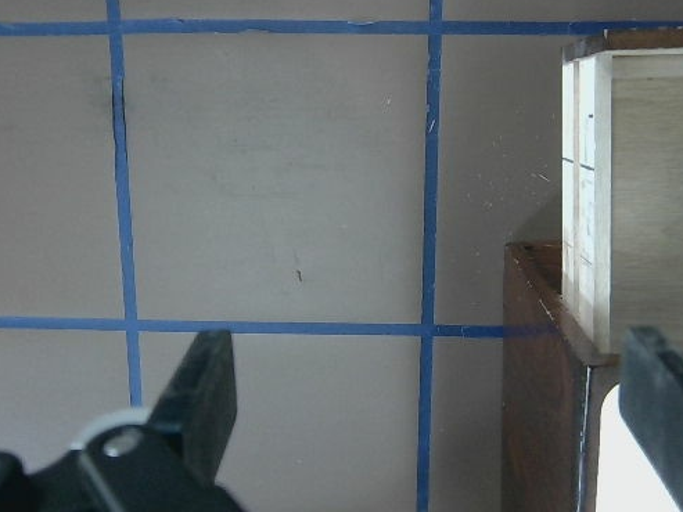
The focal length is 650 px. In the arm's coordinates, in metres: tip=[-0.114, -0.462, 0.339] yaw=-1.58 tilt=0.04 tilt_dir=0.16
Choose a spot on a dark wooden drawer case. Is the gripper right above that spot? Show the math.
Dark wooden drawer case: at (536, 372)
Spot straight below the gripper: (409, 159)
Error right in the image ≈ 0.073 m
Error up in the image ≈ -0.114 m
Image right, in the arm's axes = (cos(yaw), sin(yaw)) = (cos(-1.58), sin(-1.58)) = (-0.009, -1.000)
Image up, in the arm's axes = (-sin(yaw), cos(yaw)) = (1.000, -0.009)
Move = error right * image right + error up * image up = 0.073 * (-0.009, -1.000) + (-0.114) * (1.000, -0.009) = (-0.115, -0.072) m
Goal = tip + move = (-0.114, -0.462) + (-0.115, -0.072) = (-0.229, -0.534) m
Distance to move = sqrt((-0.115)^2 + (-0.072)^2) = 0.136 m
Lined up (within 0.02 m)? 0.136 >= 0.02, so no
